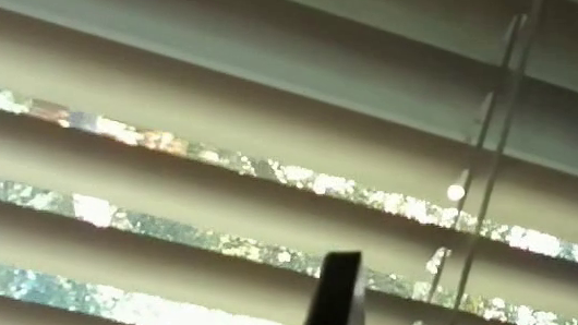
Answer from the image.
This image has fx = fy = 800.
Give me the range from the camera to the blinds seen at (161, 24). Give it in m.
about 0.18 meters
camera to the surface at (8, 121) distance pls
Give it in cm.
about 19 centimeters
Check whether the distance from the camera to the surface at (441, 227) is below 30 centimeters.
yes
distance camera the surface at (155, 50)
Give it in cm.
about 19 centimeters
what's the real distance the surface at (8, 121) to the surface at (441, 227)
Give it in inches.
about 4 inches
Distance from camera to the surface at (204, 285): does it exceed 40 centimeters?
no
